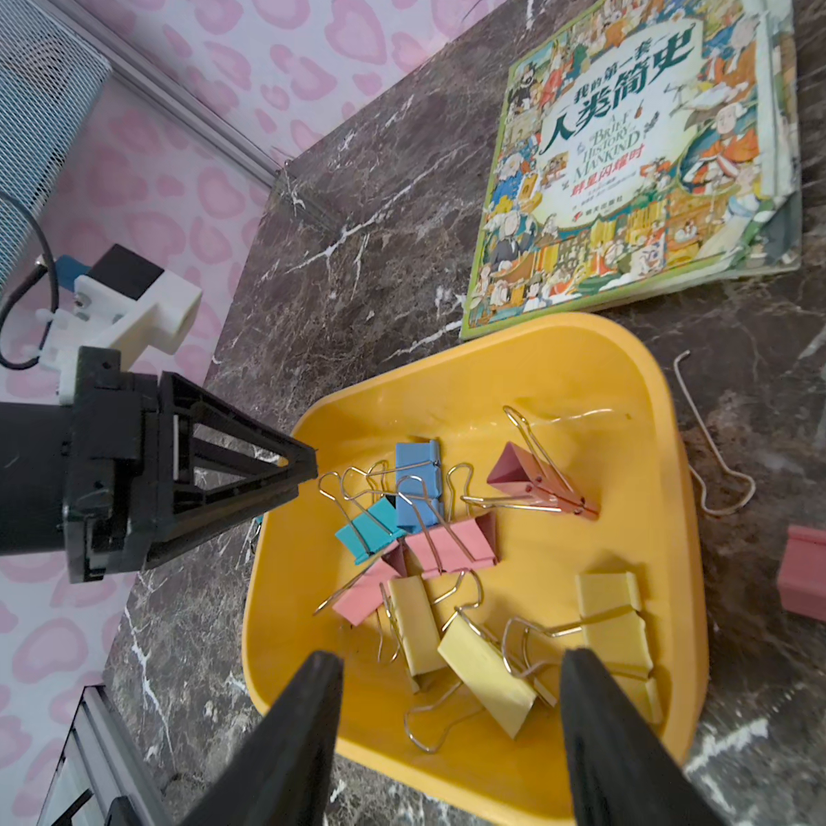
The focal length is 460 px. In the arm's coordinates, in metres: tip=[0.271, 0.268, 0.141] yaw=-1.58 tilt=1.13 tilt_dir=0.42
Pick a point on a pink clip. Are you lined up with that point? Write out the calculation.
Pink clip: at (478, 528)
Where the gripper would land, going straight down: (661, 685)
Gap right in the image ≈ -0.074 m
Gap up in the image ≈ 0.066 m
Image right, in the arm's axes = (cos(yaw), sin(yaw)) = (cos(-1.58), sin(-1.58)) = (-0.009, -1.000)
Image up, in the arm's axes = (-sin(yaw), cos(yaw)) = (1.000, -0.009)
Move = gap right · image right + gap up · image up = -0.074 · (-0.009, -1.000) + 0.066 · (1.000, -0.009) = (0.067, 0.073) m
Target = tip + move = (0.271, 0.268) + (0.067, 0.073) = (0.338, 0.341) m
Length of the move = √(0.067² + 0.073²) = 0.099 m
Lined up (within 0.02 m)? 0.099 ≥ 0.02, so no
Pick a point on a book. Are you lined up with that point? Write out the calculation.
Book: at (643, 196)
Where the gripper would land, going straight down: (661, 685)
Gap right in the image ≈ 0.041 m (measured parallel to the ground, though from here the point appears left of the landing spot)
Gap up in the image ≈ 0.213 m
Image right, in the arm's axes = (cos(yaw), sin(yaw)) = (cos(-1.58), sin(-1.58)) = (-0.009, -1.000)
Image up, in the arm's axes = (-sin(yaw), cos(yaw)) = (1.000, -0.009)
Move = gap right · image right + gap up · image up = 0.041 · (-0.009, -1.000) + 0.213 · (1.000, -0.009) = (0.213, -0.043) m
Target = tip + move = (0.271, 0.268) + (0.213, -0.043) = (0.484, 0.225) m
Length of the move = √(0.213² + (-0.043)²) = 0.217 m
Lined up (within 0.02 m)? 0.217 ≥ 0.02, so no
